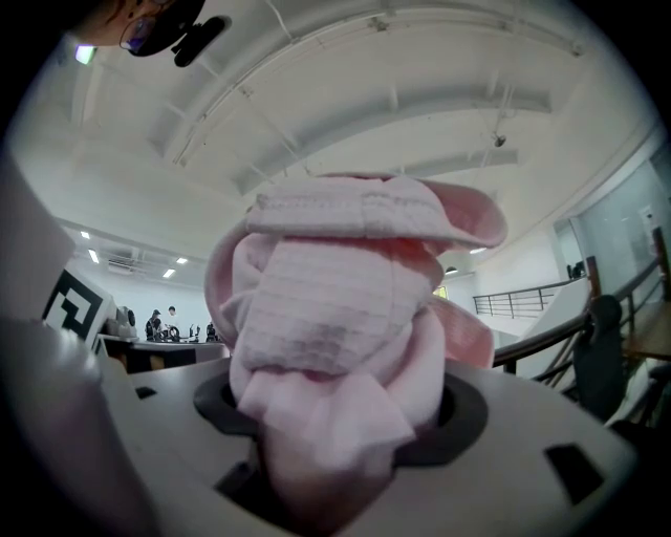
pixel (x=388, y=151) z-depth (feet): 7.5
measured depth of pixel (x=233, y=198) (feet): 7.8
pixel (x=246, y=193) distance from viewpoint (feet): 7.9
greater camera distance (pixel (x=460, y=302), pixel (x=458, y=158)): pixel (x=460, y=302)
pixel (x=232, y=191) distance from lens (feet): 7.6
